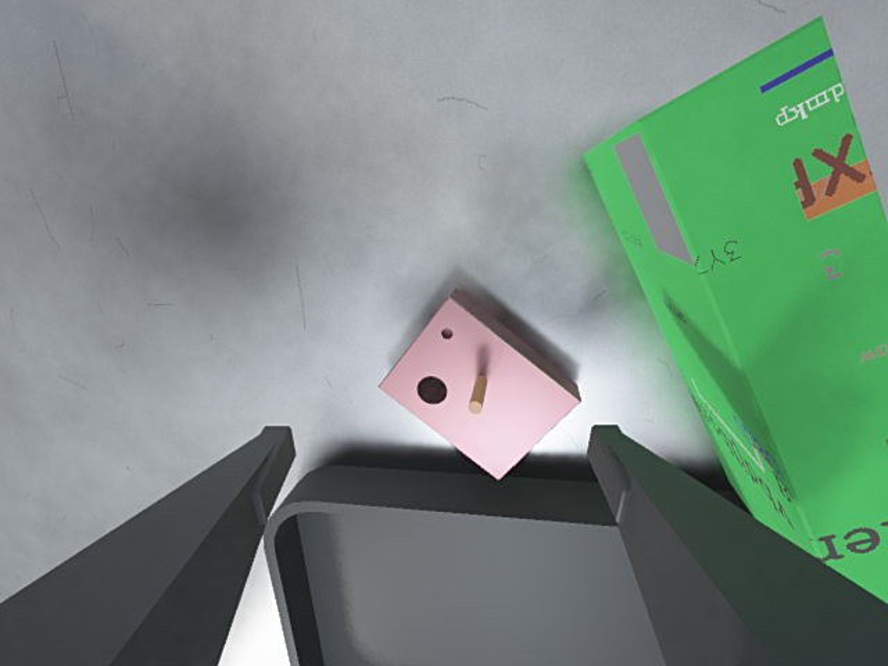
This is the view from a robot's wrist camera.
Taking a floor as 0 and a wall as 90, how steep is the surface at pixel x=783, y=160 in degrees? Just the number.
0

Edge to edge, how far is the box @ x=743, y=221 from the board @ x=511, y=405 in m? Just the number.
0.04

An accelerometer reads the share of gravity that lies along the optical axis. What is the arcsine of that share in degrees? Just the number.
69

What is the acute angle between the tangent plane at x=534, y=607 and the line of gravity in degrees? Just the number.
90

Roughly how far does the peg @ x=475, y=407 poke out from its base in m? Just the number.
0.02

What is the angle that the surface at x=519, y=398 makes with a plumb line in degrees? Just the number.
90

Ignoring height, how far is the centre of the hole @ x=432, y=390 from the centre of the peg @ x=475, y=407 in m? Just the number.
0.02

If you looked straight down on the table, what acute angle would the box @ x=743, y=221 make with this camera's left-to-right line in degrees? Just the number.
61

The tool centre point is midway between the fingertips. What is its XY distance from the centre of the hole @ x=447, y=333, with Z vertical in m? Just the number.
0.02

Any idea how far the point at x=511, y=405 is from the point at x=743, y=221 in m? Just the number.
0.11

